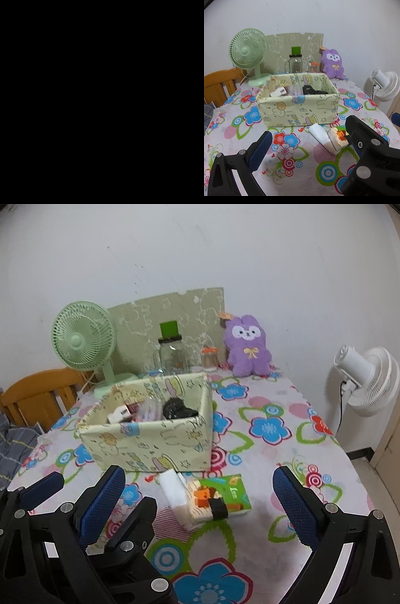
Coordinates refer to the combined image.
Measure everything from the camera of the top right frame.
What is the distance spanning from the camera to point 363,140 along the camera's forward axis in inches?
2.15

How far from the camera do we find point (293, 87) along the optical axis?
0.979 ft

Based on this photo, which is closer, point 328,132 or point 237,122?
point 328,132

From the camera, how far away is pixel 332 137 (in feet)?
0.629

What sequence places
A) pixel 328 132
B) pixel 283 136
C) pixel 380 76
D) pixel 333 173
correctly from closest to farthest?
pixel 333 173 → pixel 328 132 → pixel 283 136 → pixel 380 76

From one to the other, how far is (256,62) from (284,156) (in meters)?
0.433

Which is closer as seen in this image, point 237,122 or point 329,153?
point 329,153

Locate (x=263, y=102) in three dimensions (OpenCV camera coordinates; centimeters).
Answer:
(-8.4, 0.9, 19.6)

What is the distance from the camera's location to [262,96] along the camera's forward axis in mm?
229

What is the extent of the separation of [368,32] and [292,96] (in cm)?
81.7

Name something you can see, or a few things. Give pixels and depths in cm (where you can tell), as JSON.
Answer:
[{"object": "small orange-lidded jar", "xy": [313, 67], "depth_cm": 57.1}, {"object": "green desk fan", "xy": [248, 50], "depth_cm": 35.2}, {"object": "colourful pack", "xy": [339, 138], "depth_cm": 18.0}, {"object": "white tissue pack", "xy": [319, 134], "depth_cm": 21.3}, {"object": "purple plush bunny", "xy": [332, 65], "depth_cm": 52.6}, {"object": "wooden chair", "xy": [212, 87]}]

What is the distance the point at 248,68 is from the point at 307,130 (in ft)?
1.408

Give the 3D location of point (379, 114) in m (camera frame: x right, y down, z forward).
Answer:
(0.285, 0.059, 0.269)

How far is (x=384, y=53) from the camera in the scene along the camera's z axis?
0.579 metres

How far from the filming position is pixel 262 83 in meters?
0.508

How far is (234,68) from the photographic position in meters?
0.564

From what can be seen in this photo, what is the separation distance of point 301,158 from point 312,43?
2.086 ft

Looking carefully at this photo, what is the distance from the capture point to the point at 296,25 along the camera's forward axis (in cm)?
49.4
